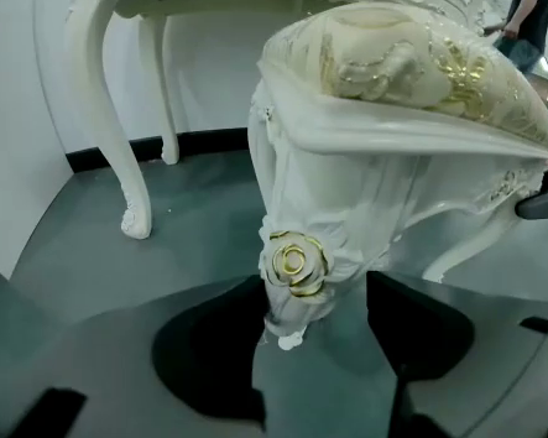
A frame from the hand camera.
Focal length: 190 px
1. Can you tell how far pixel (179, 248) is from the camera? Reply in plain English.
Roughly 18.3 inches.
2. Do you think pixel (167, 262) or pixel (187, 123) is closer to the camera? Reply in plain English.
Pixel (167, 262), I think.
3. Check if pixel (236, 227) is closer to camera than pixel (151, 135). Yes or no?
Yes.
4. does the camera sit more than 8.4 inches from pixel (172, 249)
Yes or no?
Yes.
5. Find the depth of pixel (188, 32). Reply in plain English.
Roughly 12.2 inches.
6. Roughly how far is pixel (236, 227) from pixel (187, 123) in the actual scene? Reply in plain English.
Around 16.5 inches.
